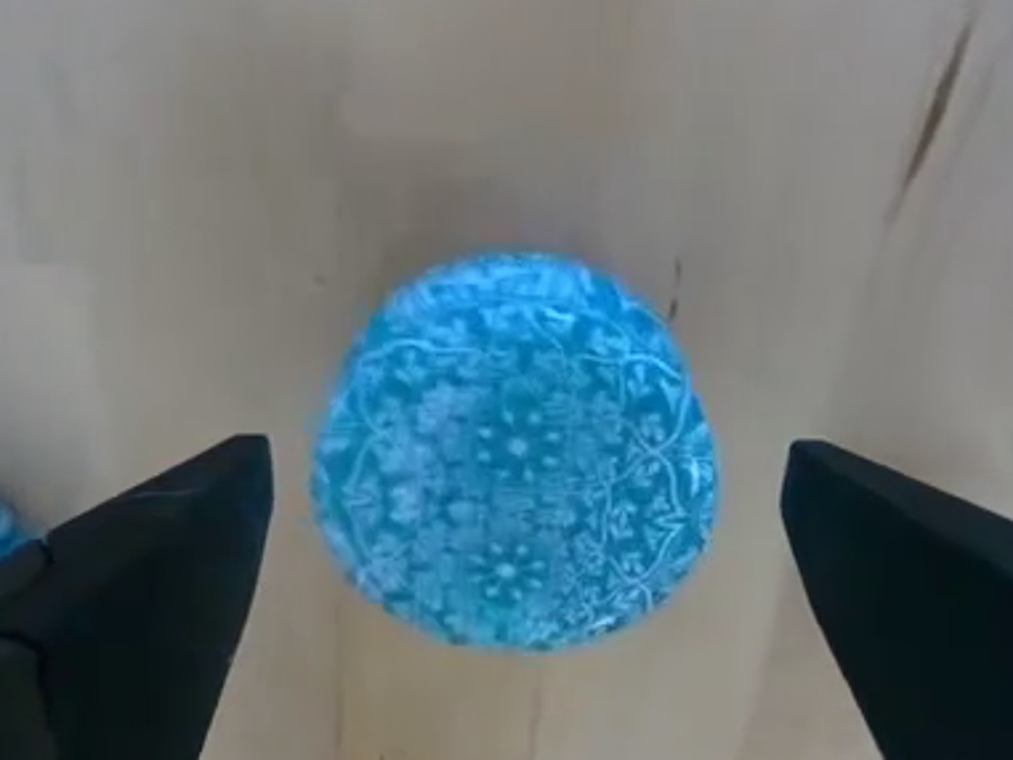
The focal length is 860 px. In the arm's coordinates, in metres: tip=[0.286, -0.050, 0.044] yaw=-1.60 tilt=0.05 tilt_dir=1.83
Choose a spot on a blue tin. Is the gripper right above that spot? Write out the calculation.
Blue tin: at (517, 447)
Spot straight below the gripper: (523, 474)
Gap right in the image ≈ -0.001 m
Gap up in the image ≈ 0.004 m
Image right, in the arm's axes = (cos(yaw), sin(yaw)) = (cos(-1.60), sin(-1.60)) = (-0.029, -1.000)
Image up, in the arm's axes = (-sin(yaw), cos(yaw)) = (1.000, -0.029)
Move = gap right × image right + gap up × image up = -0.001 × (-0.029, -1.000) + 0.004 × (1.000, -0.029) = (0.004, 0.001) m
Goal = tip + move = (0.286, -0.050) + (0.004, 0.001) = (0.290, -0.049) m
Length of the move = √(0.004² + 0.001²) = 0.004 m
Lined up (within 0.02 m)? 0.004 < 0.02, so yes
